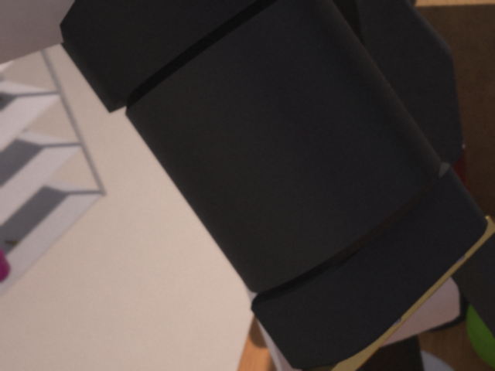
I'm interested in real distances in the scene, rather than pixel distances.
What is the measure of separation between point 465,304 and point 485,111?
0.16 metres

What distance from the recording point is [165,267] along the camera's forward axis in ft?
6.74

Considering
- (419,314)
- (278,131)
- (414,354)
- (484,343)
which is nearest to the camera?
(278,131)

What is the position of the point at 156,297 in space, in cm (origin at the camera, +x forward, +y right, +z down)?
(199.2, -18.0, 22.1)

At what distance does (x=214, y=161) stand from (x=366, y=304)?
0.06m

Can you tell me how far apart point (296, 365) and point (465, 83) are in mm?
552

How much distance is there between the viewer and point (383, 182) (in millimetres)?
291

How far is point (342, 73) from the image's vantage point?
294 millimetres

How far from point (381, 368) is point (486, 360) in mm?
145

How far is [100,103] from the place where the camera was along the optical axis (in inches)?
103.22

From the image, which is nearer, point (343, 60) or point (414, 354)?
point (343, 60)

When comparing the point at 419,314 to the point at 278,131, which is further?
the point at 419,314

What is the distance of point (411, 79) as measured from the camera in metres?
0.68

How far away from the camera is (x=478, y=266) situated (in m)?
0.34

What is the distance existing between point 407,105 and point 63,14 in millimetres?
421

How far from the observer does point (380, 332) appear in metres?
0.29

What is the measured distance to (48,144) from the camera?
2247mm

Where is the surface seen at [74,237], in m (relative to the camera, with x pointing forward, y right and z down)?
(2.205, -0.379, 0.114)

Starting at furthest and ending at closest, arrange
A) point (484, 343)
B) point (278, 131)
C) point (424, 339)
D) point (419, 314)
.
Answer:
point (424, 339), point (484, 343), point (419, 314), point (278, 131)

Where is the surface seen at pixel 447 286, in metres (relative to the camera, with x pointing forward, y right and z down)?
(0.598, 0.119, 0.060)

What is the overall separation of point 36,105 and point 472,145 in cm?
141.1

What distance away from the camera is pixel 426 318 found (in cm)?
61.0
